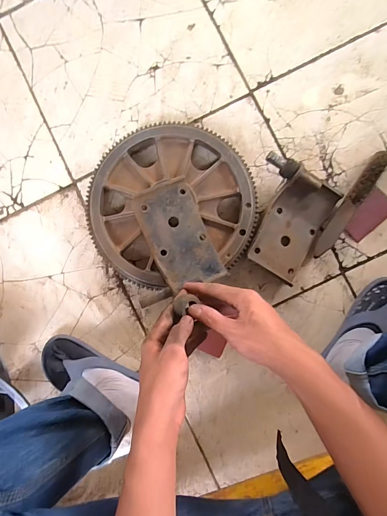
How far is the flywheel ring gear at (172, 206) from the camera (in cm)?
61.2
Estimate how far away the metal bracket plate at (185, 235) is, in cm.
57.4
